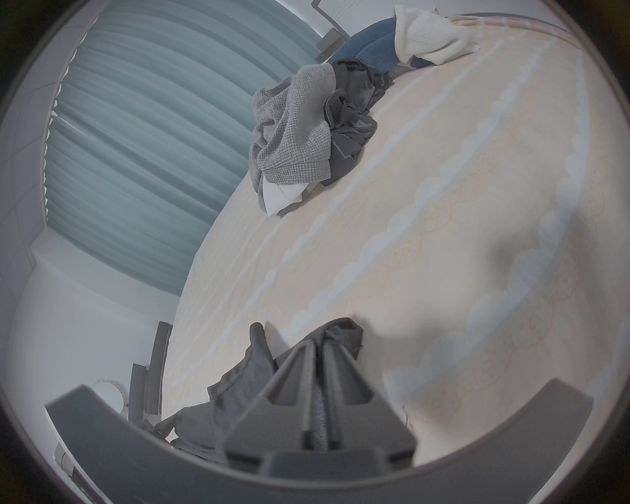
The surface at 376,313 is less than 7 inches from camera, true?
Yes.
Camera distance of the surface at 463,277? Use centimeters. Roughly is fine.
7 centimeters.
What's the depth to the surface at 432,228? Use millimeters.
91 millimeters.
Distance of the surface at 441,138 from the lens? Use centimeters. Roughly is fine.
11 centimeters.
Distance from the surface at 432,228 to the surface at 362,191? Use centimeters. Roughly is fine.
8 centimeters.
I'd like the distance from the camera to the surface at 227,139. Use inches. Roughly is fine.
42 inches.
